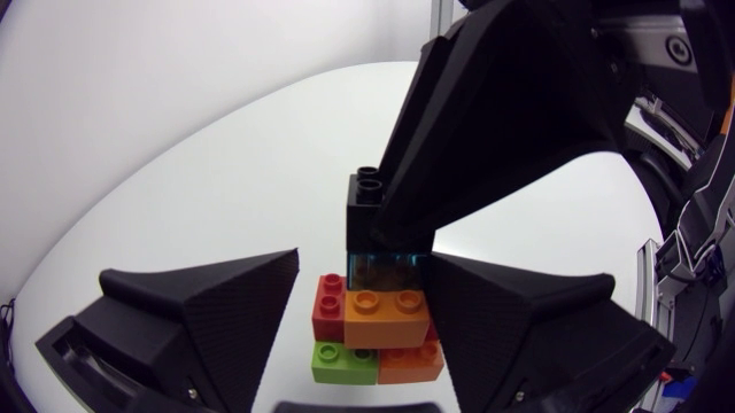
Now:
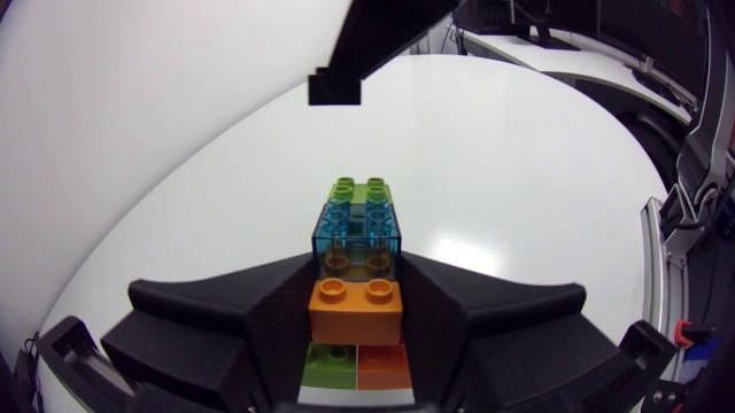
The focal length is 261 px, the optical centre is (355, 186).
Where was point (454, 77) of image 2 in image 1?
hidden
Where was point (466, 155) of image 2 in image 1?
hidden
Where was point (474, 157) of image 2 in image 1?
hidden
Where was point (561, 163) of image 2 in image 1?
[569, 194]
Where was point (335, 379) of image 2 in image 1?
on the gripper
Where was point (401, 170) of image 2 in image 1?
hidden
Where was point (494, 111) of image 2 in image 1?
hidden
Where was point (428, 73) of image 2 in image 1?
hidden
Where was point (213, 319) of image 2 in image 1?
on the gripper
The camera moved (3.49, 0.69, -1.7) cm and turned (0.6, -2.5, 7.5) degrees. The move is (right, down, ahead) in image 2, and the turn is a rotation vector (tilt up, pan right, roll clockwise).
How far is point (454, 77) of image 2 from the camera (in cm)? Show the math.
Same point in image 1: hidden, so can't triangulate
Depth ≈ 60.3 cm
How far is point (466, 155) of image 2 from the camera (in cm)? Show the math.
Same point in image 1: hidden, so can't triangulate
Depth ≈ 37.8 cm
